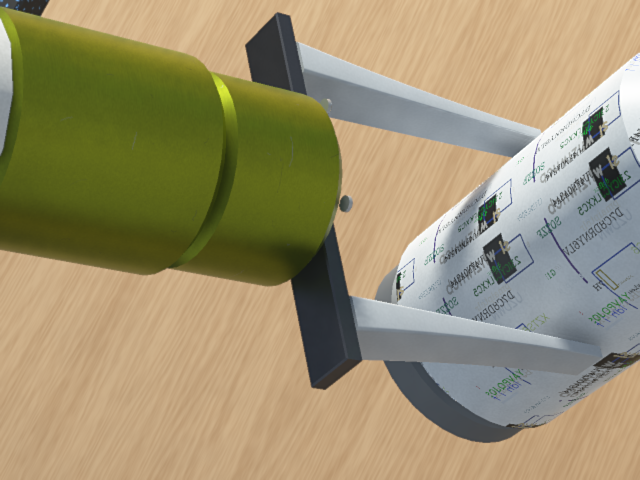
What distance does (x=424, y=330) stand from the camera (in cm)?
60.4

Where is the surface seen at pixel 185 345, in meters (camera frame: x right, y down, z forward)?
(-0.116, 0.091, 1.774)

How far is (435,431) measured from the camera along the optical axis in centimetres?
172.5

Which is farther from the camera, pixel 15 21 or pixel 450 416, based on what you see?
pixel 450 416

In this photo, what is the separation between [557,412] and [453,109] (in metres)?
0.111

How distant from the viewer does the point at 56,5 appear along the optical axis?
191.1cm

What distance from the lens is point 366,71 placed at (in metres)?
0.650

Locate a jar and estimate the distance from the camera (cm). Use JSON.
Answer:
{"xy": [535, 268], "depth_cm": 64.6}

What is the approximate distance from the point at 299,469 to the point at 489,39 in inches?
17.03

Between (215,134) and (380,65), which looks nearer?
(215,134)

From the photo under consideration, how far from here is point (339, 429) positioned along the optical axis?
5.686ft

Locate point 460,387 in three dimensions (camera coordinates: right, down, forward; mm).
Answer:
(47, 49, 683)

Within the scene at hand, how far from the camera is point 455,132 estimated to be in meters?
0.677

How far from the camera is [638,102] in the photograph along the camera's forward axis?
621 millimetres

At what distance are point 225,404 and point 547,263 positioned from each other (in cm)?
112.6

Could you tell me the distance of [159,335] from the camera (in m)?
1.779

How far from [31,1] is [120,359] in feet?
2.551

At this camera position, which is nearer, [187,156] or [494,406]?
[187,156]
